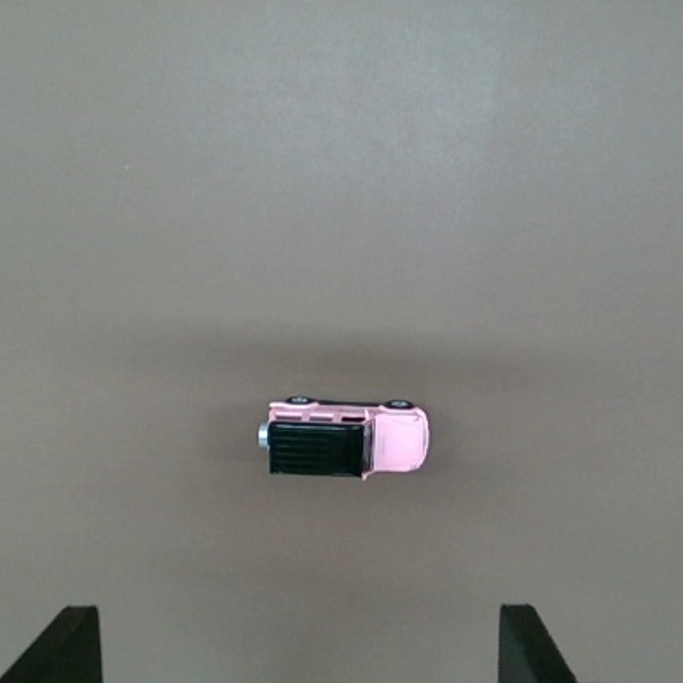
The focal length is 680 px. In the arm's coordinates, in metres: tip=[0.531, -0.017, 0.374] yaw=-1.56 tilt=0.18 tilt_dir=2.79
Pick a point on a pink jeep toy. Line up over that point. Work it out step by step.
Pink jeep toy: pixel (310, 435)
Spot straight below the gripper: (362, 318)
Offset right in the image ≈ -0.038 m
Offset up in the image ≈ -0.078 m
Image right, in the arm's axes = (cos(yaw), sin(yaw)) = (cos(-1.56), sin(-1.56)) = (0.011, -1.000)
Image up, in the arm's axes = (-sin(yaw), cos(yaw)) = (1.000, 0.011)
Move = offset right * image right + offset up * image up = -0.038 * (0.011, -1.000) + (-0.078) * (1.000, 0.011) = (-0.078, 0.037) m
Goal = tip + move = (0.531, -0.017) + (-0.078, 0.037) = (0.453, 0.020) m
Length of the move = sqrt((-0.078)^2 + 0.037^2) = 0.086 m
Lined up before moving (within 0.02 m)? 0.086 >= 0.02, so no
